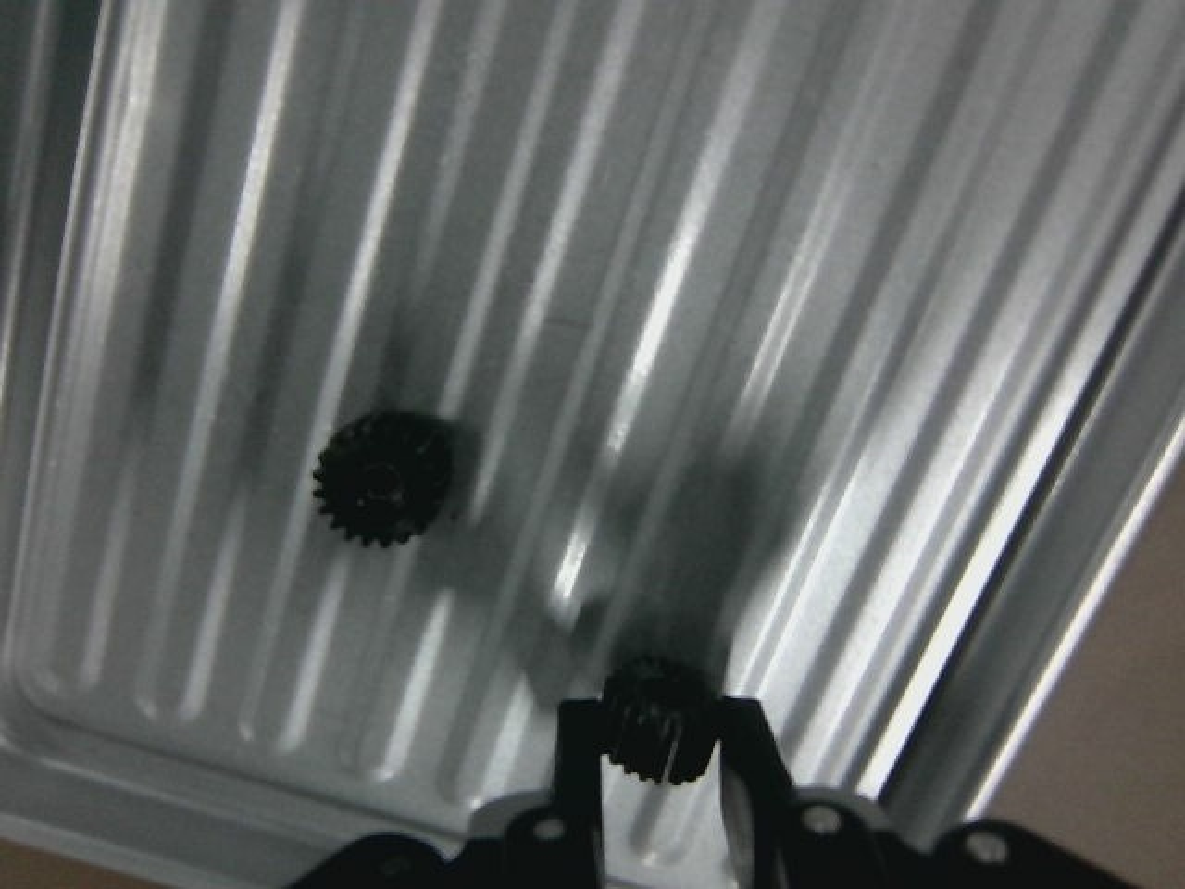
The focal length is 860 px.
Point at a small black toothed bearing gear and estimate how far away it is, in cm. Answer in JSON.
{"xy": [384, 467], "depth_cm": 14.2}
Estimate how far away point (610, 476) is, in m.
0.152
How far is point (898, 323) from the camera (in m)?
0.144
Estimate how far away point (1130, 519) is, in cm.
14.4
